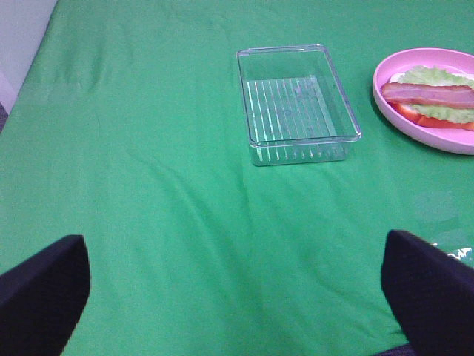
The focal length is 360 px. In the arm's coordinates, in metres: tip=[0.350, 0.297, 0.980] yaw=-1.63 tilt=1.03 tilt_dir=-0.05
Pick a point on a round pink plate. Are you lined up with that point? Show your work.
Round pink plate: at (452, 140)
Going straight down, the gripper lands: below the image
Gap right in the image ≈ 0.267 m
Gap up in the image ≈ 0.247 m
Image right, in the arm's axes = (cos(yaw), sin(yaw)) = (cos(-1.63), sin(-1.63)) = (-0.059, -0.998)
Image up, in the arm's axes = (-sin(yaw), cos(yaw)) = (0.998, -0.059)
Move = gap right × image right + gap up × image up = 0.267 × (-0.059, -0.998) + 0.247 × (0.998, -0.059) = (0.231, -0.281) m
Goal = tip + move = (0.350, 0.297) + (0.231, -0.281) = (0.581, 0.016) m
Length of the move = √(0.231² + (-0.281)²) = 0.364 m
Lined up (within 0.02 m)? 0.364 ≥ 0.02, so no
